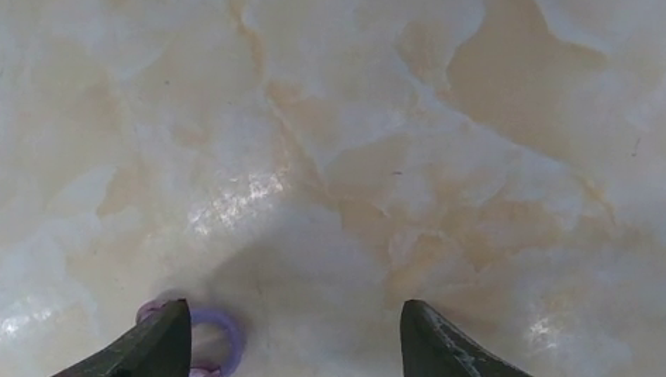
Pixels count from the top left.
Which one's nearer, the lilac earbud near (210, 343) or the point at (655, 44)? point at (655, 44)
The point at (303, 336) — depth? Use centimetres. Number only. 15.6
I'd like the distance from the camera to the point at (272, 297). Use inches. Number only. 6.1
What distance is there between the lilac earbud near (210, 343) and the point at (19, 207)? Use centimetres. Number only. 6.5
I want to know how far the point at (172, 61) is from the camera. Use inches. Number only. 5.9
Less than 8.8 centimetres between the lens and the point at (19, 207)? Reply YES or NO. NO
